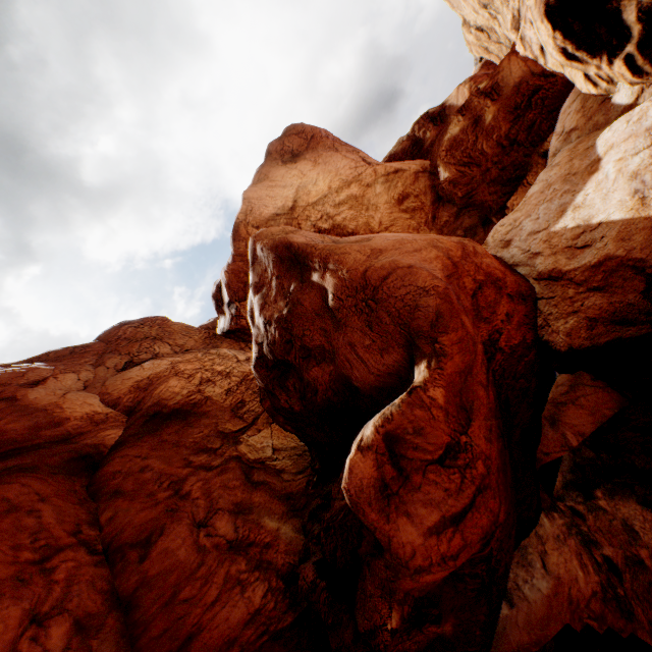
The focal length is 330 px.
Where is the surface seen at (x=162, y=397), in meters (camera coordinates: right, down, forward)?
(-7.93, 3.49, 15.82)

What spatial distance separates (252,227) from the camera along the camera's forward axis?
2341cm

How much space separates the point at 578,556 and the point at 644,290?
26.7 feet

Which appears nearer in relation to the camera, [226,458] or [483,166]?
[226,458]

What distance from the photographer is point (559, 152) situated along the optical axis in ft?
38.4

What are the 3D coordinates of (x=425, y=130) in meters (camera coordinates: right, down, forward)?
(11.34, -22.27, 37.22)

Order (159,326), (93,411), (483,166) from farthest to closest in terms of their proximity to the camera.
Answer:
(159,326)
(483,166)
(93,411)

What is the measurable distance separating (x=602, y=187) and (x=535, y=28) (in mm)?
5911

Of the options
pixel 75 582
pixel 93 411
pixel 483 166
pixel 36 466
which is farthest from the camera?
pixel 483 166

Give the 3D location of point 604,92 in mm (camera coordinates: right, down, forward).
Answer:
(8741, -7334, 10227)

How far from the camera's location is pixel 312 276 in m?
9.30

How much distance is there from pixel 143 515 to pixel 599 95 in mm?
21022

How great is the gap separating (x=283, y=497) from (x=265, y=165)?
944 inches

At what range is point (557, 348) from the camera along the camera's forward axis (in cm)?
1111

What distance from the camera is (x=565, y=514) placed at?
11250 mm

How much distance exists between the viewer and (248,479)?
45.3 ft

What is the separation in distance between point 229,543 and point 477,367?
417 inches

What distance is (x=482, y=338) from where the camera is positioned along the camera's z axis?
905 centimetres

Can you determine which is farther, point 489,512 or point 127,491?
point 127,491

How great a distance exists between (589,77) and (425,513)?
1382cm

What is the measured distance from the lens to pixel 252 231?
23516 millimetres

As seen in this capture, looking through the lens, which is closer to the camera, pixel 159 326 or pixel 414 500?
pixel 414 500

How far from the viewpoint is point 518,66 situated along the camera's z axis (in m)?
18.6
